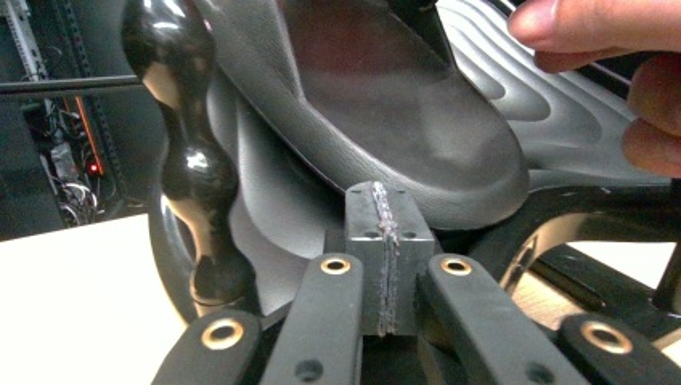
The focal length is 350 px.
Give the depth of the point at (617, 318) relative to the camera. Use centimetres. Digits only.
21.0

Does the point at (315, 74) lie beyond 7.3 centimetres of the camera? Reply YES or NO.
YES

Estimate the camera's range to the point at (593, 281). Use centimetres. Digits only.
24.0

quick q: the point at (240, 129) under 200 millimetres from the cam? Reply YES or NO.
YES

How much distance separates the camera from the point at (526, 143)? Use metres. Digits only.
0.178

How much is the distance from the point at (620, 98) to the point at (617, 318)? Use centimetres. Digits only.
13.7

